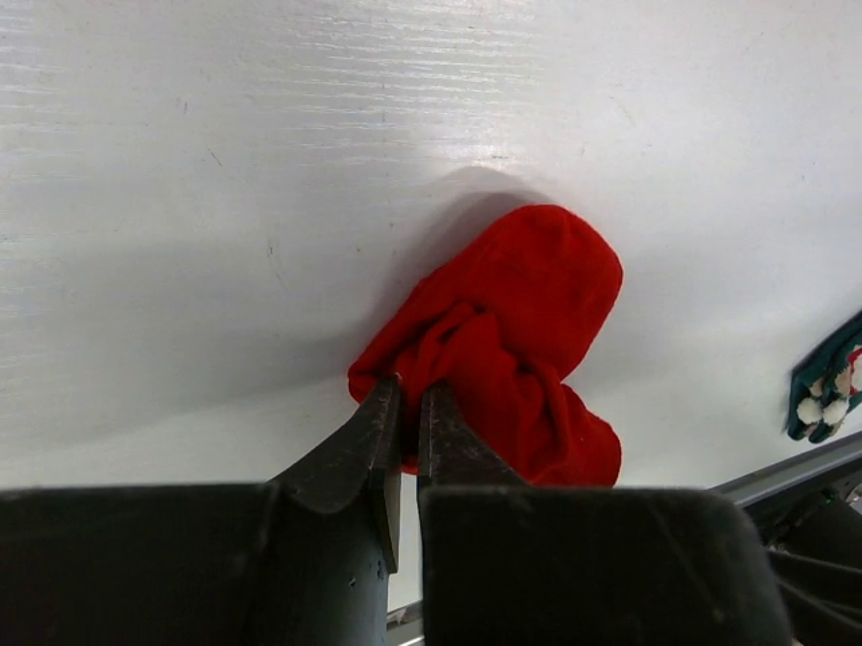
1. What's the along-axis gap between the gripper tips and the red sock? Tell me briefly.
0.7 inches along the approach axis.
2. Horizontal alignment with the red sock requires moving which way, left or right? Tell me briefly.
My answer: right.
